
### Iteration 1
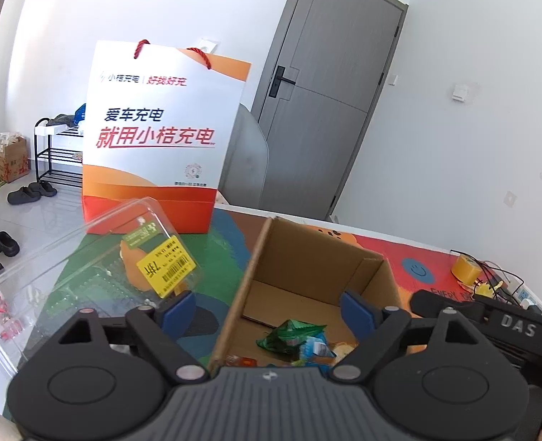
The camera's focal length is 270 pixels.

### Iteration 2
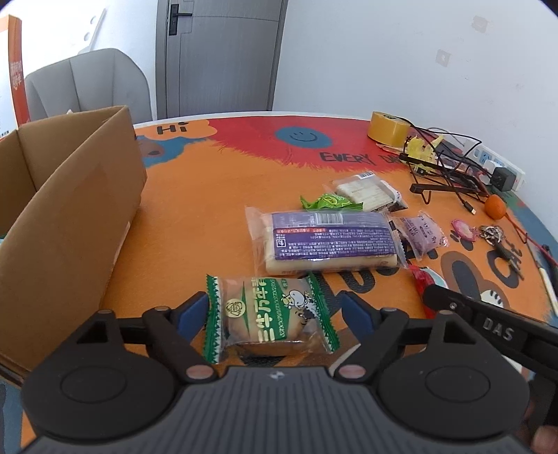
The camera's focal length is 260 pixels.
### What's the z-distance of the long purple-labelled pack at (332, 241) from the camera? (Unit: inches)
7.4 inches

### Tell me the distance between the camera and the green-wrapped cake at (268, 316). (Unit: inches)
5.3 inches

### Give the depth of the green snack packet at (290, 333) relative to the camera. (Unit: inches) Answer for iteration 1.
9.3 inches

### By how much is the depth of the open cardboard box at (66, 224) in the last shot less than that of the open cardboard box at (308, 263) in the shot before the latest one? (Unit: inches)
8.7 inches

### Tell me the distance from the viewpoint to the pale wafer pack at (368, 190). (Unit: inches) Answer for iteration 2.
10.0 inches

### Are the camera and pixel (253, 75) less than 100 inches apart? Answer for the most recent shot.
yep

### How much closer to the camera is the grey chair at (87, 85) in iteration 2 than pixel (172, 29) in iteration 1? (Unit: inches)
30.4 inches

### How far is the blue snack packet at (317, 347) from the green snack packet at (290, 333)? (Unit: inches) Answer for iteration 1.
1.3 inches

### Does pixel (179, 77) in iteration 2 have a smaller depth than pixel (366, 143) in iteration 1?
yep

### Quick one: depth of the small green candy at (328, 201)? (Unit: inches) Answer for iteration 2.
8.7 inches

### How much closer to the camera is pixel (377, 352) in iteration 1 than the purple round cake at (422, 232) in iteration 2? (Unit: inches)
6.1 inches

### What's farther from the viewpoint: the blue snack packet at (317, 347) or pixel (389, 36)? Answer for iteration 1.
pixel (389, 36)

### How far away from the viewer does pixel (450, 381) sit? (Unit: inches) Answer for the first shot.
1.8 inches

